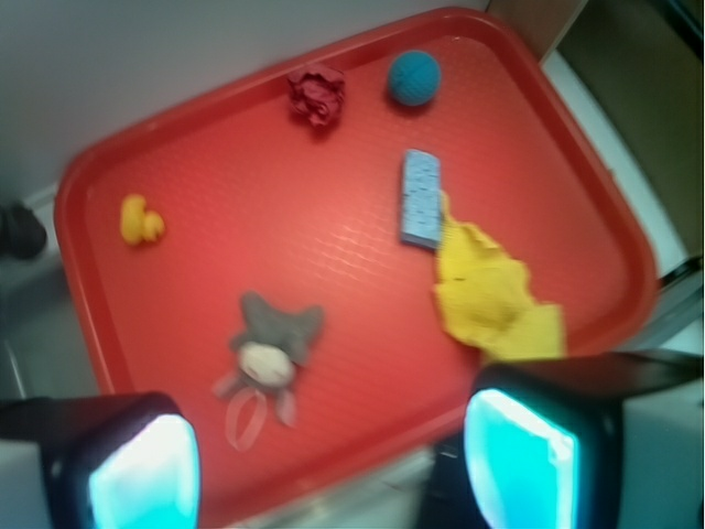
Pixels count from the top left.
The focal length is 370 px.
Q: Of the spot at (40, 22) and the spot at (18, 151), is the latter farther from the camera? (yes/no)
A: yes
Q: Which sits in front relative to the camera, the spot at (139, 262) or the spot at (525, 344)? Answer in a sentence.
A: It looks like the spot at (525, 344) is nearer.
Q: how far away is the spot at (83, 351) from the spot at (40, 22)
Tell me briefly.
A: About 0.226 m, straight-line.
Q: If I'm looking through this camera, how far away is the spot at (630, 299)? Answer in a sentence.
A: Its depth is about 0.262 m.
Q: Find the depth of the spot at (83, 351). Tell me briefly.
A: Approximately 0.269 m.
